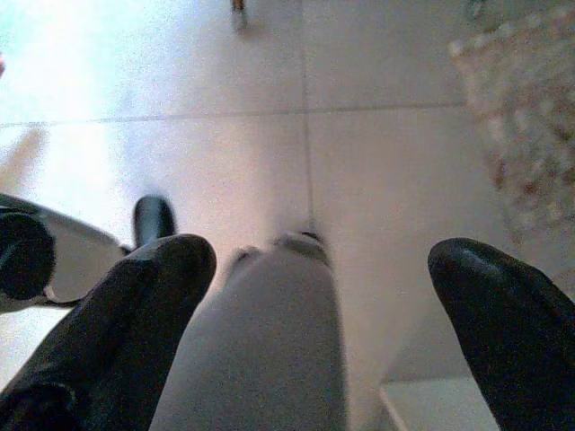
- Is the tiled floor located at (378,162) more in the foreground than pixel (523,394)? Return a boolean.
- False
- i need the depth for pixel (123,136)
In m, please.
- Looks like 0.605 m.
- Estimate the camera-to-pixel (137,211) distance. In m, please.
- It's roughly 0.605 m from the lens.
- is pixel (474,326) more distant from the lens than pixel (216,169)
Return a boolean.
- False
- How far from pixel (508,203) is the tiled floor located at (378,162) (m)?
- I'd say 0.257 m.
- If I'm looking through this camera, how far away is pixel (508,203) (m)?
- Roughly 0.655 m.
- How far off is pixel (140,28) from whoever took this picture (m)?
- Estimated at 0.604 m.
